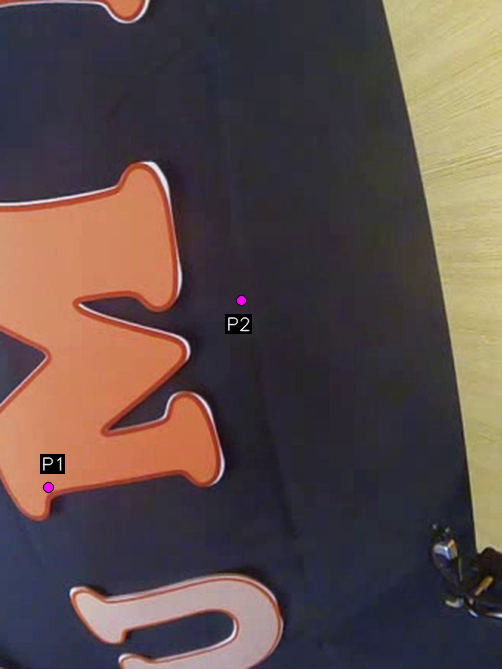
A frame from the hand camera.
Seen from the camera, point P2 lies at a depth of 555mm.
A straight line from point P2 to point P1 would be 362mm long.
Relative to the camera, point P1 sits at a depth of 540mm.
